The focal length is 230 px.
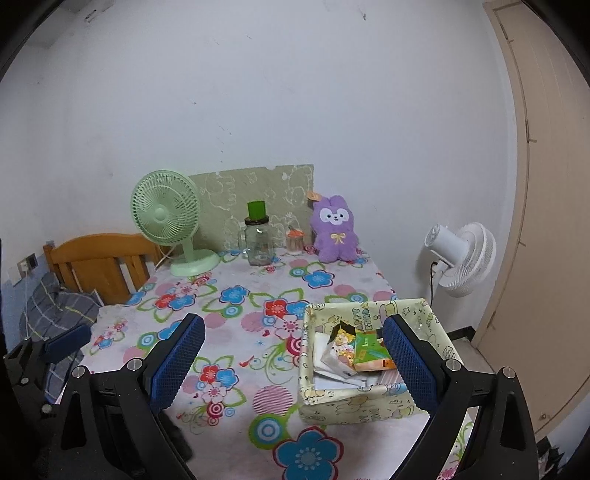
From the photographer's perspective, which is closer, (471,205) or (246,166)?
(246,166)

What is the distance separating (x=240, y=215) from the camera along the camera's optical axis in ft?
2.55

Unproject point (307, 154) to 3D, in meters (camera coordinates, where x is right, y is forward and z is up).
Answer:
(0.048, 0.701, 0.327)

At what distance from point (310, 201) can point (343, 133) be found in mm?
262

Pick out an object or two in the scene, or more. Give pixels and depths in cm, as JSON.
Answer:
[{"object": "flowered table", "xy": [235, 318], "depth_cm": 46.6}, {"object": "white floor fan", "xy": [460, 258], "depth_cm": 64.6}, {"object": "purple plush bunny", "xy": [335, 233], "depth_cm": 67.3}, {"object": "green desk fan", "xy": [168, 225], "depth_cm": 54.0}, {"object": "green lid", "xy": [257, 210], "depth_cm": 63.9}, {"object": "pale yellow fabric box", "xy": [368, 404], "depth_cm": 20.3}]

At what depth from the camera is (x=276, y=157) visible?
27.66 inches

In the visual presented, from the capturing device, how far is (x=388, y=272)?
88.7 centimetres

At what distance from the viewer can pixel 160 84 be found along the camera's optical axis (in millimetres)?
546

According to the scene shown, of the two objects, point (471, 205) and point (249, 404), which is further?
point (471, 205)

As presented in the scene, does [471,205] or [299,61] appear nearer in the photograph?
[299,61]

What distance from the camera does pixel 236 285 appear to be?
593mm

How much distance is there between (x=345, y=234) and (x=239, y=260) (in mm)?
349

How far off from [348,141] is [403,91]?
0.32 meters

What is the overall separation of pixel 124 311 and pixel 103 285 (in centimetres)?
59.7

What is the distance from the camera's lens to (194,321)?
0.332 ft

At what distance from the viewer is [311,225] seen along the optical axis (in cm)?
74.0

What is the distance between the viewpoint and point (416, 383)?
0.231ft

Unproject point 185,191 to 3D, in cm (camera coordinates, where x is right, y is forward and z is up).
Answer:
(-27.8, 52.3, 16.0)
